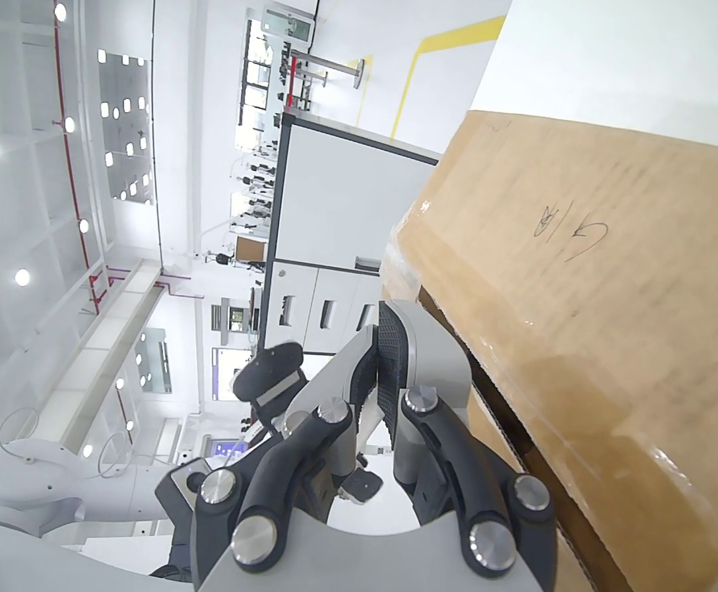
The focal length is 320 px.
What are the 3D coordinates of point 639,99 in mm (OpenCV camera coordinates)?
(266, -187, 276)

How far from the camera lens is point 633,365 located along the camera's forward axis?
10.7 cm

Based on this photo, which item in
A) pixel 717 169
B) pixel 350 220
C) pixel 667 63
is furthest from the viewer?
pixel 350 220

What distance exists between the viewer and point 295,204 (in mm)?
807

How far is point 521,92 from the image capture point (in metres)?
0.437

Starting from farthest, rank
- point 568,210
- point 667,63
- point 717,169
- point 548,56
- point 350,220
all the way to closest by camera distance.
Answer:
point 350,220, point 548,56, point 667,63, point 568,210, point 717,169

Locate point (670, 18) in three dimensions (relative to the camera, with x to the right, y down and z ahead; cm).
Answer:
(28.3, -25.4, 24.8)

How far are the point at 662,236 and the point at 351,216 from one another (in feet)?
2.595

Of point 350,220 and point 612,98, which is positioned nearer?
point 612,98

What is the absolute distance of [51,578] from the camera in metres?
0.308

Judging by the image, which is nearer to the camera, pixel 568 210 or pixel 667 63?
pixel 568 210

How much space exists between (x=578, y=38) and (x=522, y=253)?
38.3 centimetres

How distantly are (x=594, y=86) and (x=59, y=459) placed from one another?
33.44 inches

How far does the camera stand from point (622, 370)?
0.109 meters

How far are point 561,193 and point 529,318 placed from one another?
64 mm

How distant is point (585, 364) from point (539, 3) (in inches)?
21.81

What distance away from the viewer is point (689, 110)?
23.2 centimetres

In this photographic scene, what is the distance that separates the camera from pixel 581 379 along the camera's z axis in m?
0.120

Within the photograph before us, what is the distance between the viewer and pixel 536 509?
0.213 feet

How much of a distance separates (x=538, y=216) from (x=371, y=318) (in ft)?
2.945

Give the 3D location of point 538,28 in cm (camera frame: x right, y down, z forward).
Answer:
(24.8, -37.1, 41.5)

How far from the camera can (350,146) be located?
30.43 inches

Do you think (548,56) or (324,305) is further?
(324,305)
